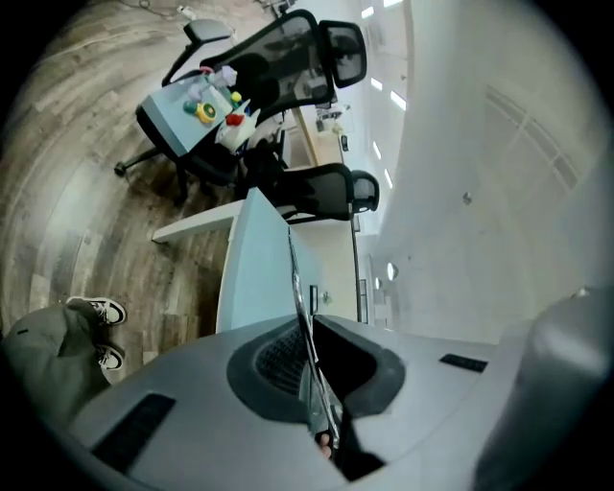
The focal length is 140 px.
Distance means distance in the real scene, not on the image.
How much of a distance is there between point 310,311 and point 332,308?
0.307 meters

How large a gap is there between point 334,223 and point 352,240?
0.673 feet

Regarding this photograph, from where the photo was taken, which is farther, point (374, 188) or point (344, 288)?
point (344, 288)

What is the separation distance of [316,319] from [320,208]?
3.176 ft

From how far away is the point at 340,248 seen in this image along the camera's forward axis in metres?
1.069

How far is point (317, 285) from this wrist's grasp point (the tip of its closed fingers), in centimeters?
77.0

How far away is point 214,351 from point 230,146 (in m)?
0.751

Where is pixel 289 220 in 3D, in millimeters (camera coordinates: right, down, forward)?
(-180, -214, 1299)

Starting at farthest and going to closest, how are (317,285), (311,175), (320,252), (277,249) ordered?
(320,252) > (317,285) > (311,175) > (277,249)

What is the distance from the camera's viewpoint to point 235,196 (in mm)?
1169

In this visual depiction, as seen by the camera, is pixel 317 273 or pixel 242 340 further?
pixel 317 273

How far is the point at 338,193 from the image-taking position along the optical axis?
780mm

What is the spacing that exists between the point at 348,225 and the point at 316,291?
0.586 meters

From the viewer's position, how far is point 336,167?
0.622 meters

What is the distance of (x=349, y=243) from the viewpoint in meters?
1.060

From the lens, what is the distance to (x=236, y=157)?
0.659m

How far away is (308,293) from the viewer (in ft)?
2.263

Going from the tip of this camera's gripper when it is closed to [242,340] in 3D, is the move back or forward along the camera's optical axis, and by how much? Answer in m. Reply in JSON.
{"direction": "back", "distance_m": 0.046}

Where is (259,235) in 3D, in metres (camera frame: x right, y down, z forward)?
(-0.130, -0.021, 0.369)

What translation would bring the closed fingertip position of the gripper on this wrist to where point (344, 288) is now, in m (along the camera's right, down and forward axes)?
(0.237, 0.252, 0.843)

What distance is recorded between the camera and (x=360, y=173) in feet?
2.205

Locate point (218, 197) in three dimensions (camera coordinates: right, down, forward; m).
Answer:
(-0.733, -0.376, 1.033)

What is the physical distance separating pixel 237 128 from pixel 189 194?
0.623 metres

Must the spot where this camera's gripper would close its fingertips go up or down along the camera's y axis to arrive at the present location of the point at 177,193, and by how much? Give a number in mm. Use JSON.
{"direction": "up", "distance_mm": 382}

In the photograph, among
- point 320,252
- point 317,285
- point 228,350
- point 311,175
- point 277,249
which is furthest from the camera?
point 320,252

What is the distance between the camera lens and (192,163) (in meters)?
0.464
